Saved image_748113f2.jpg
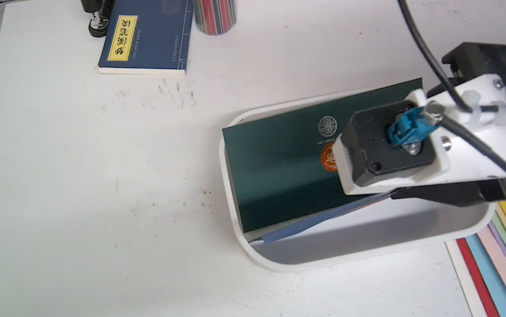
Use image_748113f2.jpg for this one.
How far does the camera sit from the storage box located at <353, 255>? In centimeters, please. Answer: 31.3 centimetres
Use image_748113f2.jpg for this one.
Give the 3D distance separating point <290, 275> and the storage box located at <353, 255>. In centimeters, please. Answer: 6.4 centimetres
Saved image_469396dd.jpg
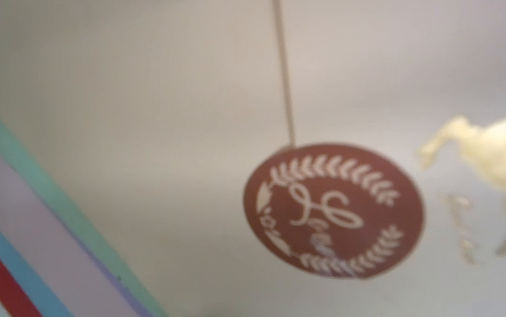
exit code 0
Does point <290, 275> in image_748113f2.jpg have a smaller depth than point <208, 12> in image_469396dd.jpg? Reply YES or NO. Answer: NO
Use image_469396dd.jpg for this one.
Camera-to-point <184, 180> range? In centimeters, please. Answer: 8.0 centimetres
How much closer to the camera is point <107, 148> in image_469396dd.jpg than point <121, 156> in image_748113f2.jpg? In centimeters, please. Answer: 30.4 centimetres
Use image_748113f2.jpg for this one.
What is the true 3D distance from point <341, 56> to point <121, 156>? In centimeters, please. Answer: 33.6 centimetres
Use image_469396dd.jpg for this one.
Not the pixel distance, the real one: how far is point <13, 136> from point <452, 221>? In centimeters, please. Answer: 10.7 centimetres
